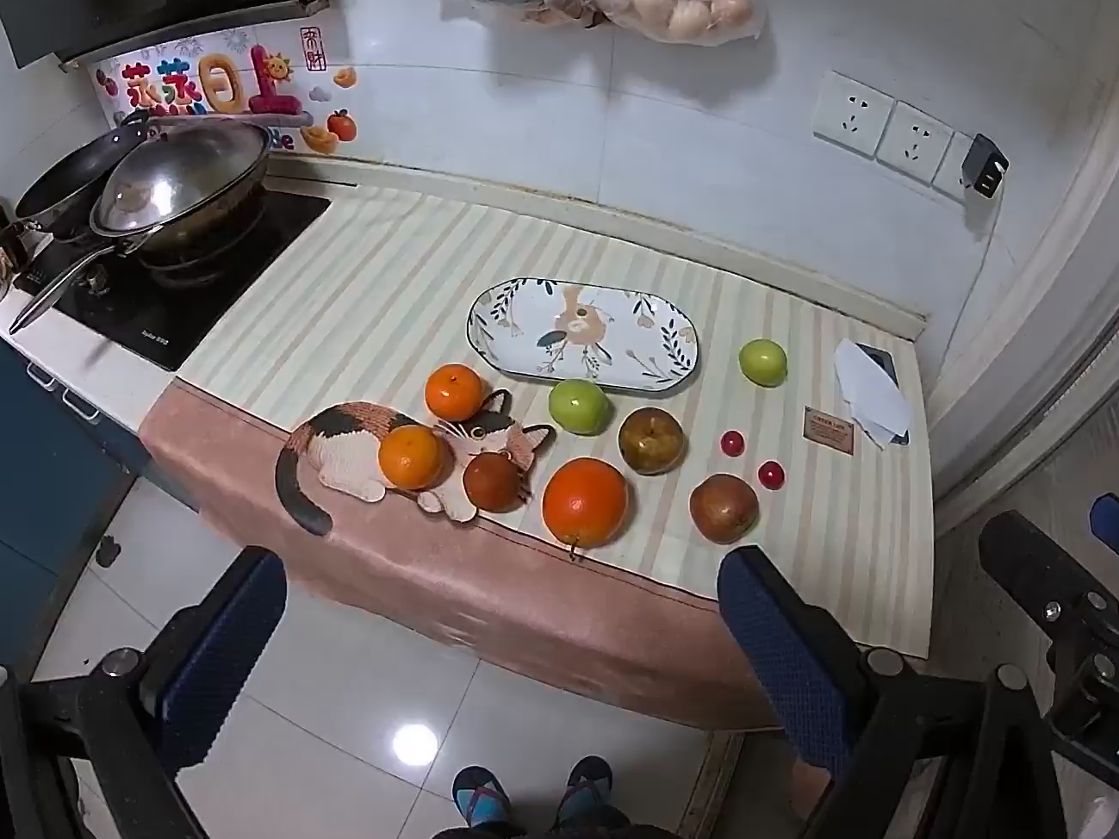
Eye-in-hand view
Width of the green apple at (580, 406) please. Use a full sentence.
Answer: To grasp the green apple at (580, 406), the gripper must open about 6.8 cm.
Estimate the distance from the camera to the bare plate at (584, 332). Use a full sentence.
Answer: Looking through the camera, the bare plate at (584, 332) is about 63.3 cm away.
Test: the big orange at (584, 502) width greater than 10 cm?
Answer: Nope.
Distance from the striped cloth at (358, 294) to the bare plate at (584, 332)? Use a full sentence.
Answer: The segment joining the bare plate at (584, 332) and the striped cloth at (358, 294) has a length of 30.7 cm.
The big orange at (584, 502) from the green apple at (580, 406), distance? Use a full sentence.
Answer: The actual distance between the big orange at (584, 502) and the green apple at (580, 406) is close to 11.5 cm.
